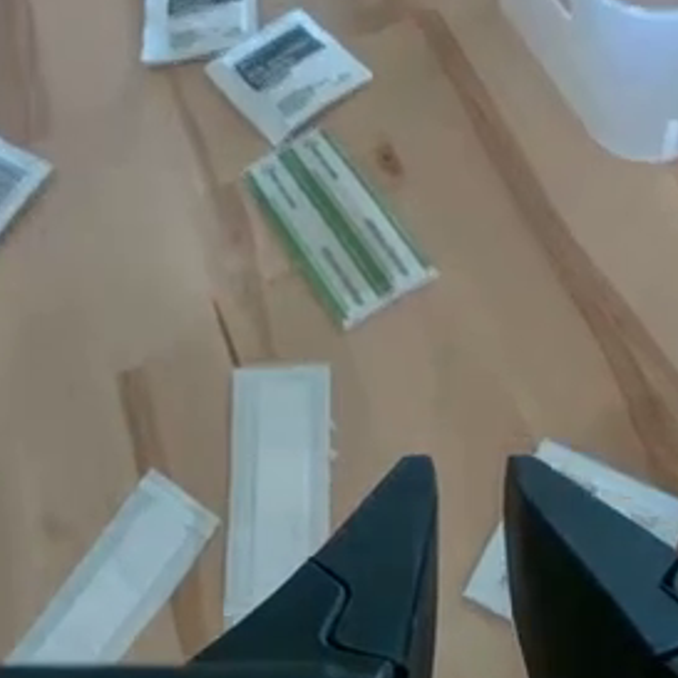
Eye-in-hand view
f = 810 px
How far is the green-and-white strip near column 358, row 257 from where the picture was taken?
About 305 mm.
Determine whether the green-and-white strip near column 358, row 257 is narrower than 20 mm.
No
